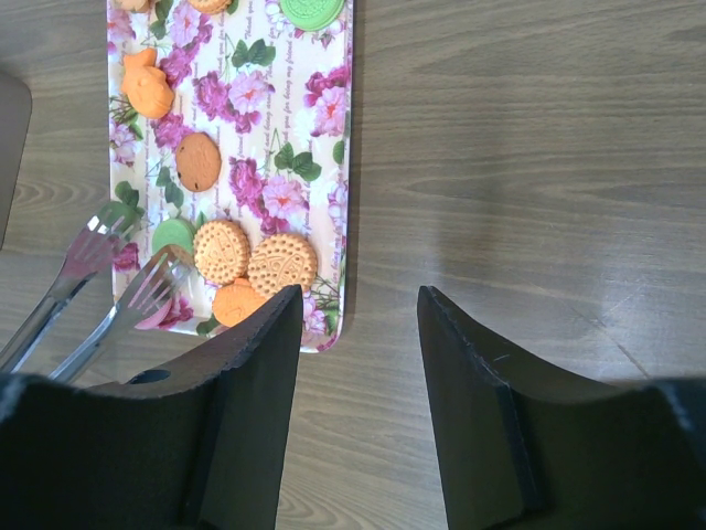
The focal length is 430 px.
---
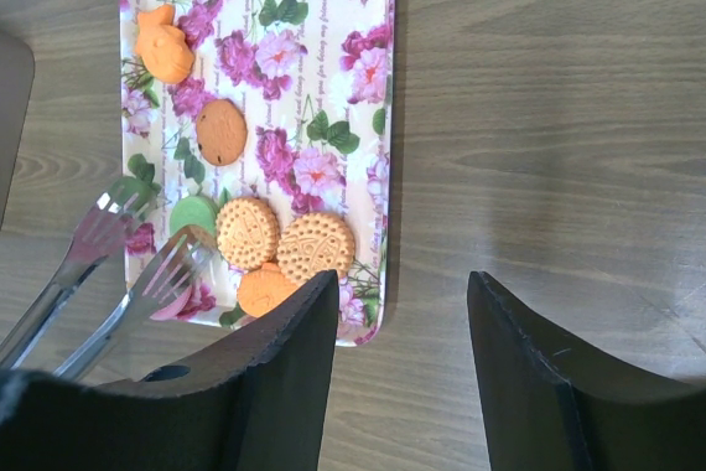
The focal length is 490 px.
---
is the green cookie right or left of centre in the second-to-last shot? left
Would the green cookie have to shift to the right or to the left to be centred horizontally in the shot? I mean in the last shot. right
